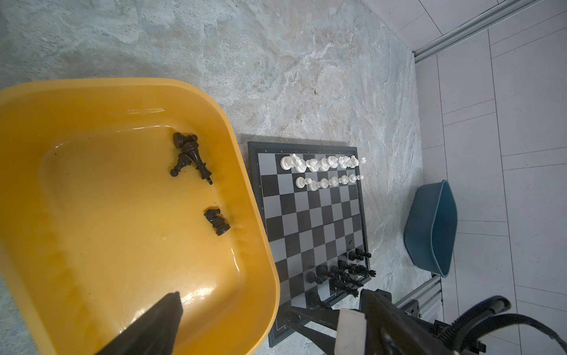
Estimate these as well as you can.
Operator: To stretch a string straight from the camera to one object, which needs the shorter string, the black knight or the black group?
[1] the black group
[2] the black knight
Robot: [2]
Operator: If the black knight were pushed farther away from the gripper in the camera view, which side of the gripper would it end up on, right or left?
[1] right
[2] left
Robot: [2]
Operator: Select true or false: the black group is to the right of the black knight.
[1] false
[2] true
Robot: [2]
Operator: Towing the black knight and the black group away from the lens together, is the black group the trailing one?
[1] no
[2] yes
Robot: [1]
